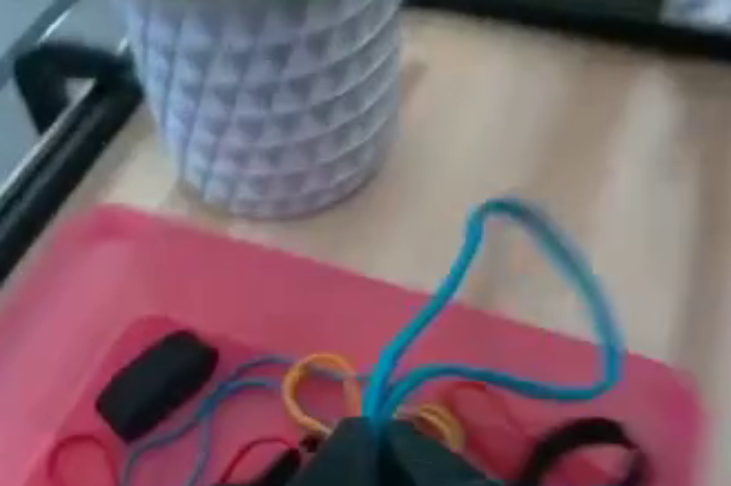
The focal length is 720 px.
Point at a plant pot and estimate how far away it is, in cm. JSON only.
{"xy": [266, 63], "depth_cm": 28.4}
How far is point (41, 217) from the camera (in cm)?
38.0
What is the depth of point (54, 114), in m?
0.43
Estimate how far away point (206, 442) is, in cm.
30.3
